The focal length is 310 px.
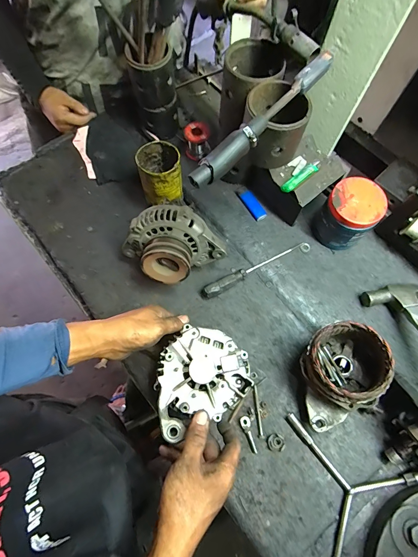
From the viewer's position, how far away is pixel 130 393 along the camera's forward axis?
885 mm

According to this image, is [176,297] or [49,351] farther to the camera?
[176,297]

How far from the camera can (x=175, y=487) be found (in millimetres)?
323

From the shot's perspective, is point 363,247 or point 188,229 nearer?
point 188,229

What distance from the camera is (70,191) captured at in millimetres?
649

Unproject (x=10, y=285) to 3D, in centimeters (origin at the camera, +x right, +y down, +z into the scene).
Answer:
(-101.7, 3.4, 157.7)

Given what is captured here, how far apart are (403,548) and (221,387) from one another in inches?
12.52

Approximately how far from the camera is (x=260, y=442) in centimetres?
48.0

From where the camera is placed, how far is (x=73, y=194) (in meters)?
0.647

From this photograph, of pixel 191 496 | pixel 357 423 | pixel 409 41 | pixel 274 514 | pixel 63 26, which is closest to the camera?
pixel 191 496

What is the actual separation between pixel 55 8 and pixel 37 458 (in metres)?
0.707

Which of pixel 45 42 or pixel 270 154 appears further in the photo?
pixel 45 42

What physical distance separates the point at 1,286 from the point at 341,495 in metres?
1.688

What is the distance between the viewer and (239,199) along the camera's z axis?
2.049 feet

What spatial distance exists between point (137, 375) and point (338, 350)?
337mm

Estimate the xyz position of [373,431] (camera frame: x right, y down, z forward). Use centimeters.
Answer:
(26.4, 24.5, 49.4)

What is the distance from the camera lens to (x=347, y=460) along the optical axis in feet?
1.560

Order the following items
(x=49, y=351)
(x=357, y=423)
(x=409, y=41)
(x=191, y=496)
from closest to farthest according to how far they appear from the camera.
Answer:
(x=191, y=496), (x=49, y=351), (x=357, y=423), (x=409, y=41)

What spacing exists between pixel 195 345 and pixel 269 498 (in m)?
0.260

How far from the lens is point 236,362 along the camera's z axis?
16.51 inches

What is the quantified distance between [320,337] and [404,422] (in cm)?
17.4

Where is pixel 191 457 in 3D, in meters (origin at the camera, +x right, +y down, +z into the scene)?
(-0.020, 0.199, 0.342)

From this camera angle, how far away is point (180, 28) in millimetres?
685
